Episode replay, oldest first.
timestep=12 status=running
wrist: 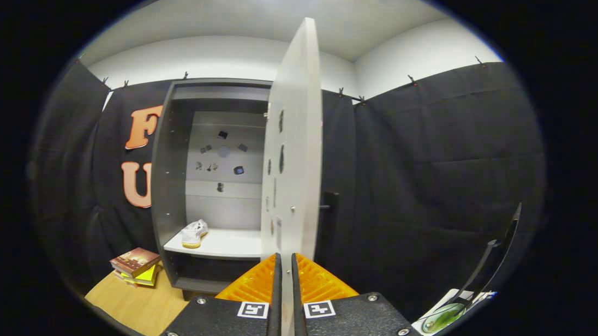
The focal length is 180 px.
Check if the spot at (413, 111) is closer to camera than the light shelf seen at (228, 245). Nope
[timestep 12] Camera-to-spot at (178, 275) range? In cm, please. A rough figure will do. 46 cm.
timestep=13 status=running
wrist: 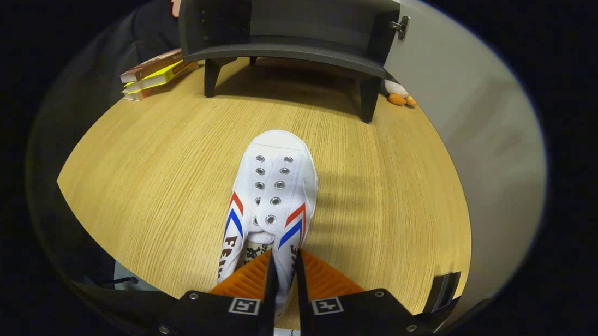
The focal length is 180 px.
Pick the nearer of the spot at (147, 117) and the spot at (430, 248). The spot at (430, 248) sits closer.
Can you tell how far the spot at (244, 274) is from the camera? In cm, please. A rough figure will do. Roughly 10 cm.
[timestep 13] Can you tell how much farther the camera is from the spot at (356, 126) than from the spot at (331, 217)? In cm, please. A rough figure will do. Approximately 10 cm.
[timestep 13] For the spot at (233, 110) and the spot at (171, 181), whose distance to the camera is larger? The spot at (233, 110) lies farther out.
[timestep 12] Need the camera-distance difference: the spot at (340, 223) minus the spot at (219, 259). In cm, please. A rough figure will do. Around 52 cm deeper.
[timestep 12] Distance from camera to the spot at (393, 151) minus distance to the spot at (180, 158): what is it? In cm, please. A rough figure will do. Close to 44 cm.
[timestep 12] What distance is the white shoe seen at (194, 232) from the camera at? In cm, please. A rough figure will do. Looks like 47 cm.
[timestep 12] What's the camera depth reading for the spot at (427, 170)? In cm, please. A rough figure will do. It's about 83 cm away.
